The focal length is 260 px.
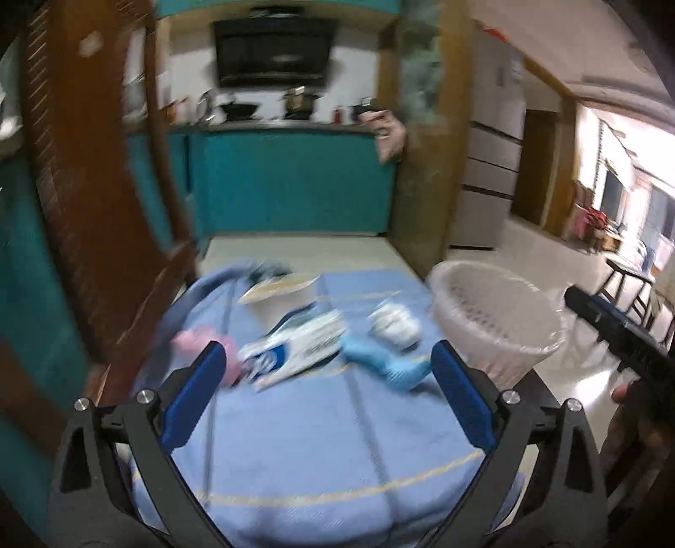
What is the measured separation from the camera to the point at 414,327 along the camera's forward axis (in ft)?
1.10

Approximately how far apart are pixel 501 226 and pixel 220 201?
223.2 centimetres

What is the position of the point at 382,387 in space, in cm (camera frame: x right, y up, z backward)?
(6.5, -13.7, -28.0)

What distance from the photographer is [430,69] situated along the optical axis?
3.491 feet

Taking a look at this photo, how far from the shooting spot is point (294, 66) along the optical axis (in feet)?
5.03

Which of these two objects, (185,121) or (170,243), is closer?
(170,243)

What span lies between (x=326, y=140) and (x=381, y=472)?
1687 mm

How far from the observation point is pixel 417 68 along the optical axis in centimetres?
120.3

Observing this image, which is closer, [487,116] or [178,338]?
[178,338]

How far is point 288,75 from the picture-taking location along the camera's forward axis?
1.59m

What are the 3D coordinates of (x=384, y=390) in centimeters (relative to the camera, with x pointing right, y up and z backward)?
(6.7, -13.9, -27.6)

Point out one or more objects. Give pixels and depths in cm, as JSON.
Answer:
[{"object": "blue cloth", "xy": [321, 443], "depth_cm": 22.0}, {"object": "white-blue wrapper", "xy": [295, 350], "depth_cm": 30.0}]

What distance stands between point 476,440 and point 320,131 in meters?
1.71

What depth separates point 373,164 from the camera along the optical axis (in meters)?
1.63

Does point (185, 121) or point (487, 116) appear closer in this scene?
point (487, 116)

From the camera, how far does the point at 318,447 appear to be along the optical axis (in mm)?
215

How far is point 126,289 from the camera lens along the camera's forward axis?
0.708 feet

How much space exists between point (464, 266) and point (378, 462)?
1.386 ft
